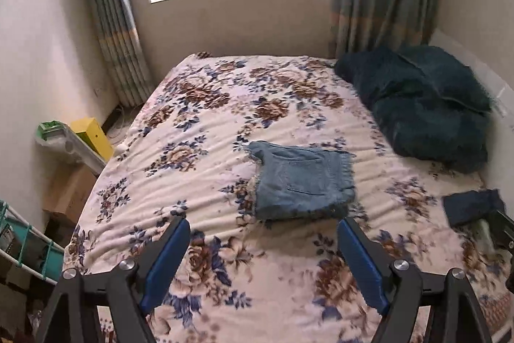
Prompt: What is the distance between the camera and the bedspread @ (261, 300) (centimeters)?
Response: 49.7

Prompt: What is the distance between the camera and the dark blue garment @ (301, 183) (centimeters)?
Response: 63.2

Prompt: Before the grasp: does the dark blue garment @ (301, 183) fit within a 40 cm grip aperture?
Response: Yes.

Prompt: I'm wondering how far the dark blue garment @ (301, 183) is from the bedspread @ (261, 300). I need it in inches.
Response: 13.8

